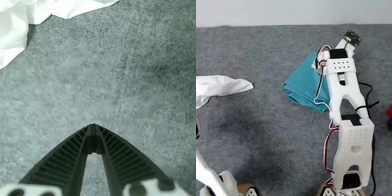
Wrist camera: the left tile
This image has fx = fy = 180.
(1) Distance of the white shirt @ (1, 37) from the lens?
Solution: Estimated at 19.6 cm.
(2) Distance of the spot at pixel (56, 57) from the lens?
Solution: Estimated at 21.9 cm.
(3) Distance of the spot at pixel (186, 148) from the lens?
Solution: Estimated at 21.2 cm.
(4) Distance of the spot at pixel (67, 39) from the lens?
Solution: Estimated at 21.5 cm.
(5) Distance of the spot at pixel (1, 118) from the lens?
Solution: Estimated at 23.9 cm.
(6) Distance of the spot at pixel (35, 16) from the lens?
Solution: Estimated at 20.9 cm.
